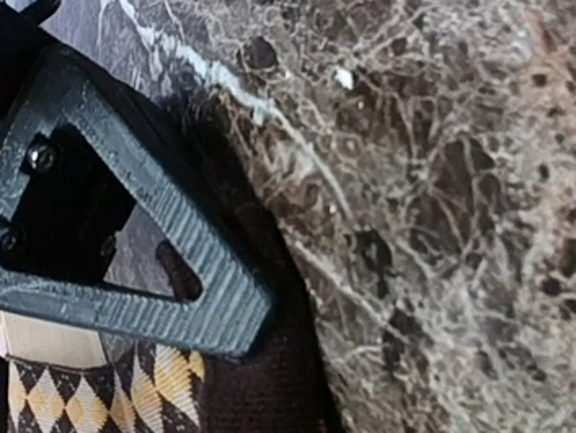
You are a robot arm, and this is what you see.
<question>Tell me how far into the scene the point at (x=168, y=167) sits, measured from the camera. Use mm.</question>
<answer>113 mm</answer>
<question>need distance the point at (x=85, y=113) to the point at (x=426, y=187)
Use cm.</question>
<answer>7.3 cm</answer>
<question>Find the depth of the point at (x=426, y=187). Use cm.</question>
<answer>8.8 cm</answer>
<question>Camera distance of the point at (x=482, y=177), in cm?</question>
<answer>7.8 cm</answer>
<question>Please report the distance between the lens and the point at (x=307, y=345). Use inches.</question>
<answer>4.6 in</answer>
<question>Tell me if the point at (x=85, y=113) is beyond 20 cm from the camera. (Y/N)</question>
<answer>N</answer>
